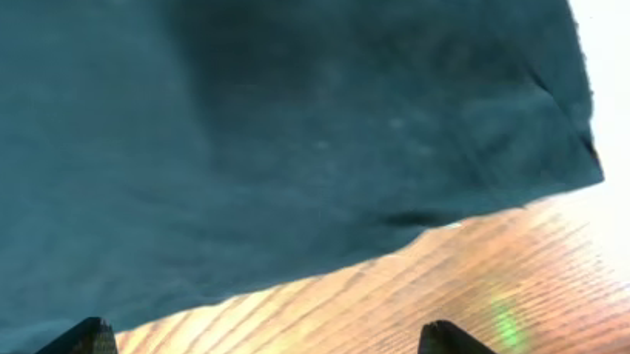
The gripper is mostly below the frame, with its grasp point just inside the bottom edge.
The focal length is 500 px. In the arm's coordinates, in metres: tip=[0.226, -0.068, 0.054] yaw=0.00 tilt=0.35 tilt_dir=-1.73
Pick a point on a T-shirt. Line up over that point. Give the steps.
T-shirt: pixel (148, 97)
Spot straight below the gripper: (279, 130)
Offset right in the picture ≈ -0.036 m
Offset up in the picture ≈ 0.009 m
Picture right, in the arm's axes = (cos(yaw), sin(yaw)) = (cos(0.00), sin(0.00)) = (1.000, 0.000)
Picture up, in the arm's axes = (-sin(yaw), cos(yaw)) = (0.000, 1.000)
Move = offset right × picture right + offset up × picture up = -0.036 × (1.000, 0.000) + 0.009 × (0.000, 1.000) = (-0.036, 0.009) m
Goal = tip + move = (0.226, -0.068) + (-0.036, 0.009) = (0.190, -0.059) m
Length of the move = √((-0.036)² + 0.009²) = 0.037 m
Lined up already (within 0.02 m)? 0.037 ≥ 0.02, so no
